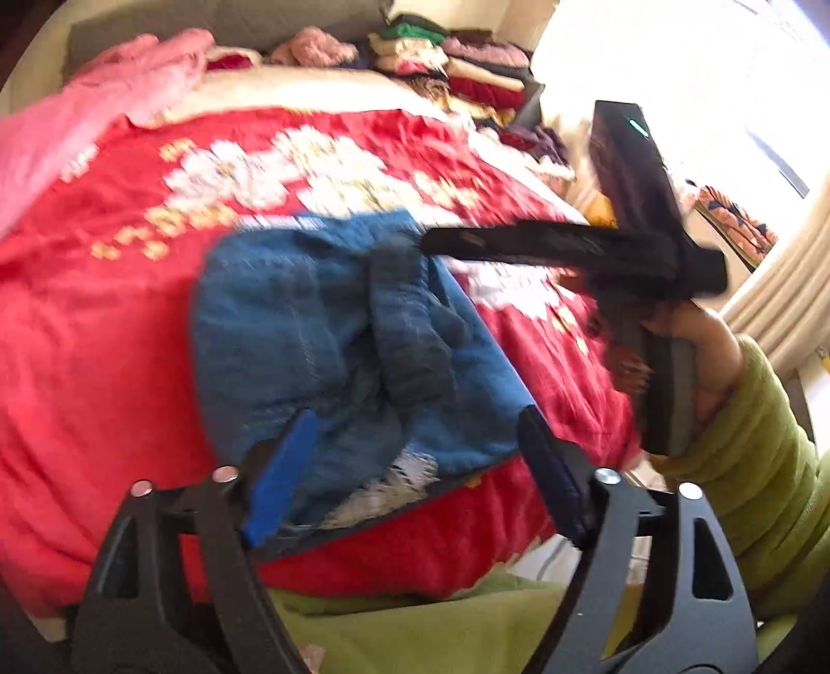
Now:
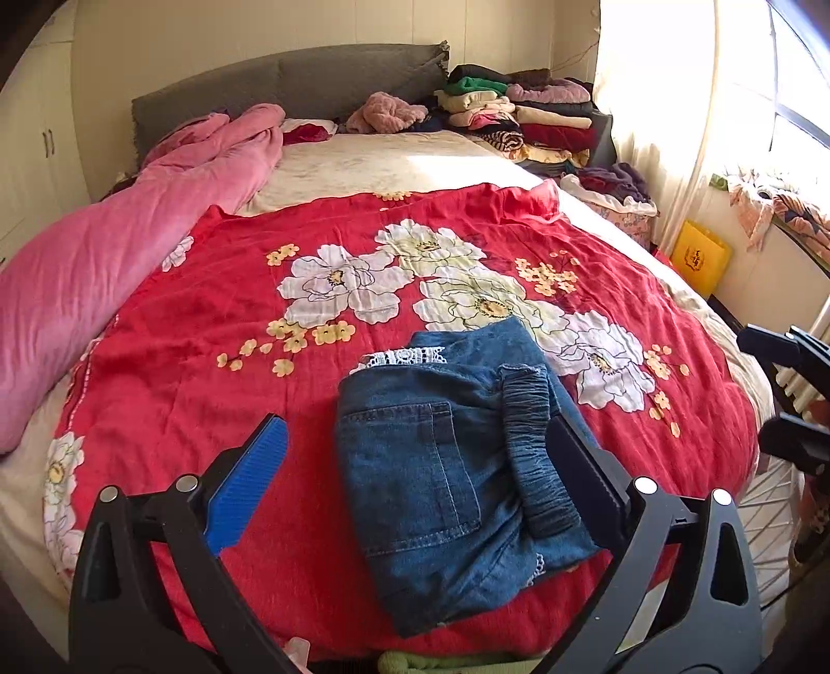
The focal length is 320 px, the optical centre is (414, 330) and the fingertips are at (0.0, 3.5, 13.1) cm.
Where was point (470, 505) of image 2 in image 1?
[330, 369]
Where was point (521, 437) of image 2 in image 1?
[388, 285]
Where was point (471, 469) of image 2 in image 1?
[331, 326]
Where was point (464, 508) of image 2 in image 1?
[321, 372]
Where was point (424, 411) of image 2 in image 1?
[283, 265]
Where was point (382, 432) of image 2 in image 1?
[232, 285]
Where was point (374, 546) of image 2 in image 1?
[214, 423]
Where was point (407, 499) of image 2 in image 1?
[255, 361]
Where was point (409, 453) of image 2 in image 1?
[261, 308]
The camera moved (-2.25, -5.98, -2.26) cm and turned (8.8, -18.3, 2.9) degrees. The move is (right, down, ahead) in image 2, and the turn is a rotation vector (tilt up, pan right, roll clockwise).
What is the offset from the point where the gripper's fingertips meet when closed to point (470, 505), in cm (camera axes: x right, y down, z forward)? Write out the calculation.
Same point in image 1: (330, 369)
Lens distortion: too large to triangulate
Estimated depth ≈ 15.9 cm
Right of the camera ≈ 3.2 cm
Down from the camera ≈ 9.8 cm
From the fingertips = (right, down, depth) - fingertips = (3.2, 9.8, 15.9) - (0.0, 3.5, 13.1) = (3.2, 6.3, 2.8) cm
Between the fingers? no
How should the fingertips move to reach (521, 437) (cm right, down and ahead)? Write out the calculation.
Same point in image 1: (388, 285)
Lens distortion: too large to triangulate
Estimated depth ≈ 18.6 cm
Right of the camera ≈ 6.7 cm
Down from the camera ≈ 6.7 cm
From the fingertips = (right, down, depth) - fingertips = (6.7, 6.7, 18.6) - (0.0, 3.5, 13.1) = (6.7, 3.2, 5.5) cm
Between the fingers? no
